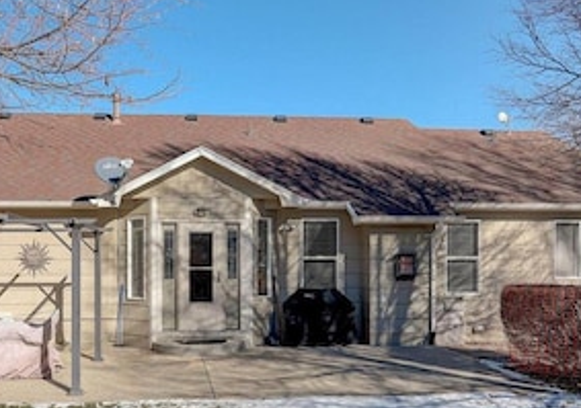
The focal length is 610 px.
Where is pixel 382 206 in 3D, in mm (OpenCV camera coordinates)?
(1858, 98, 13076)

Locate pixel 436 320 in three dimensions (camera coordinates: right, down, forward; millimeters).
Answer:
(3009, 2506, 13025)

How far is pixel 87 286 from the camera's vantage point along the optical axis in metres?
11.7

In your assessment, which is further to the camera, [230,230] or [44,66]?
[230,230]

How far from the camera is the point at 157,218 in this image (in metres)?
11.5

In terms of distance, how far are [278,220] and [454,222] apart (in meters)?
3.83

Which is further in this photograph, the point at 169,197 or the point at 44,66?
the point at 169,197

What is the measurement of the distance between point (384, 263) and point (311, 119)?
19.1 feet

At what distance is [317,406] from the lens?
7170 mm

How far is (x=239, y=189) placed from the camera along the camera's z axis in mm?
12091

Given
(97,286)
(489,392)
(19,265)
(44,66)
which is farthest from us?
(19,265)

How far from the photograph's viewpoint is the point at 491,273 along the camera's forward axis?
44.7 ft

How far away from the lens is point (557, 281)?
13839mm

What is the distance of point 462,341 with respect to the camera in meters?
13.1

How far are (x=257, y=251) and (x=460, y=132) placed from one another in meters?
8.05

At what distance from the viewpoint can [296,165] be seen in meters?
14.5

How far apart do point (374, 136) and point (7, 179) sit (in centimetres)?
942

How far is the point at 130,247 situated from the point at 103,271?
73 cm

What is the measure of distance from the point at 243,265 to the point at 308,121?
6545 millimetres

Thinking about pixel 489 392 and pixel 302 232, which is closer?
pixel 489 392

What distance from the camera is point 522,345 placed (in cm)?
986

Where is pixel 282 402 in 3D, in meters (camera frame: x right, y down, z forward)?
(-0.11, 2.51, 7.41)

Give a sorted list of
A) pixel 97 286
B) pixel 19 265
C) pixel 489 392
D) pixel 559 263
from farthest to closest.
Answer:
pixel 559 263 → pixel 19 265 → pixel 97 286 → pixel 489 392
